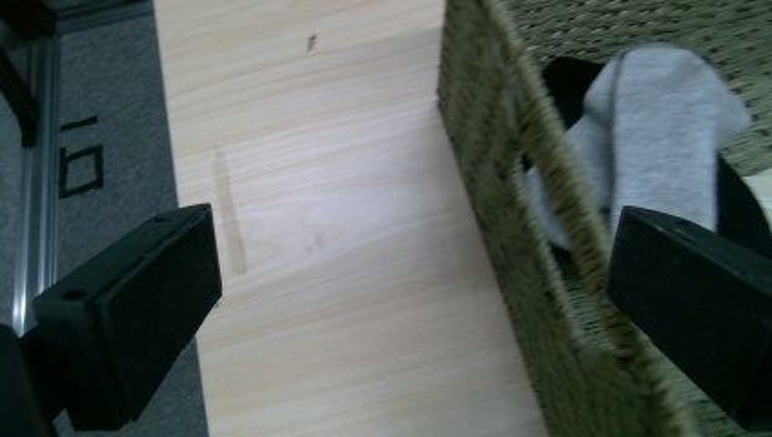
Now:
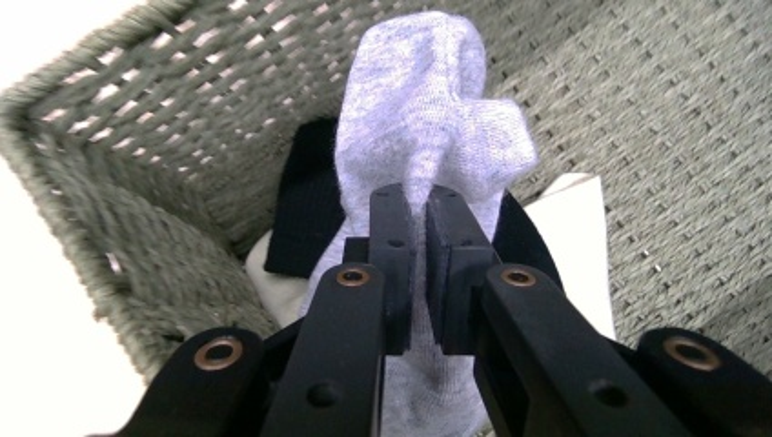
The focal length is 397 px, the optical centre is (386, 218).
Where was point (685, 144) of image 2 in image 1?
out of view
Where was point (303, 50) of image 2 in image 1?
out of view
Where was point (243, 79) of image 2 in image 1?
out of view
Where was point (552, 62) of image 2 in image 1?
out of view
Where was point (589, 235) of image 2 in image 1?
out of view
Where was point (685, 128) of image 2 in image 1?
out of view
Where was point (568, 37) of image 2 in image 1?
out of view
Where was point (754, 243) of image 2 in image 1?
out of view
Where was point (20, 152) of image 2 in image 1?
out of view
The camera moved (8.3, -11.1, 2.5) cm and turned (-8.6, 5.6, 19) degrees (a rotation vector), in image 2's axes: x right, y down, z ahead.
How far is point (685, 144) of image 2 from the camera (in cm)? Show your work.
In image 1: out of view, so can't triangulate
Estimated depth ≈ 21.8 cm
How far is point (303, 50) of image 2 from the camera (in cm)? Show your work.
In image 1: out of view, so can't triangulate
Estimated depth ≈ 16.8 cm
